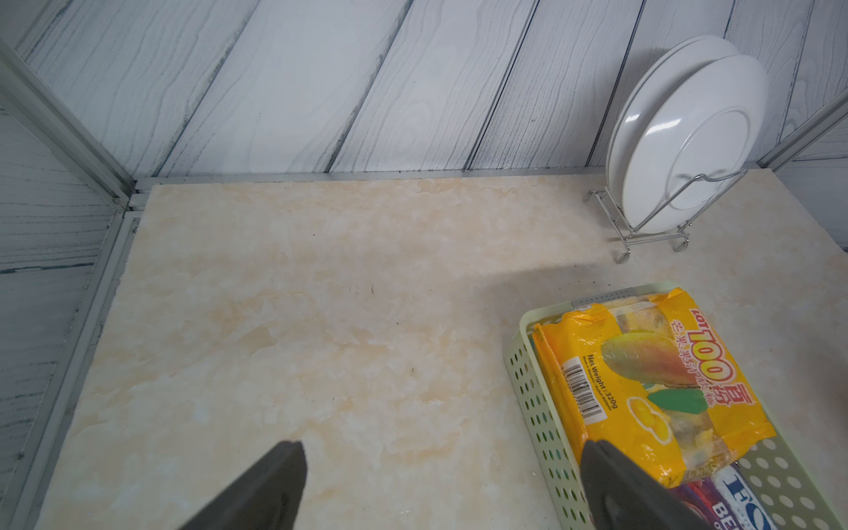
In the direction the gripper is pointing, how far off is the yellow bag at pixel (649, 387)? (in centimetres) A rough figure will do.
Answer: 12 centimetres
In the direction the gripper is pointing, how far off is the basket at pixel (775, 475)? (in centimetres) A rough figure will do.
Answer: 10 centimetres
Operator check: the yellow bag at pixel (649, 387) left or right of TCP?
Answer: Right
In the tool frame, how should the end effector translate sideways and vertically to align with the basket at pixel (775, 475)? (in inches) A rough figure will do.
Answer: Right 12 inches, down 7 inches
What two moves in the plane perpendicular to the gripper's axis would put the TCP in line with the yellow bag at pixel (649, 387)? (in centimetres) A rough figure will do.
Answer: Right 17 centimetres, down 9 centimetres
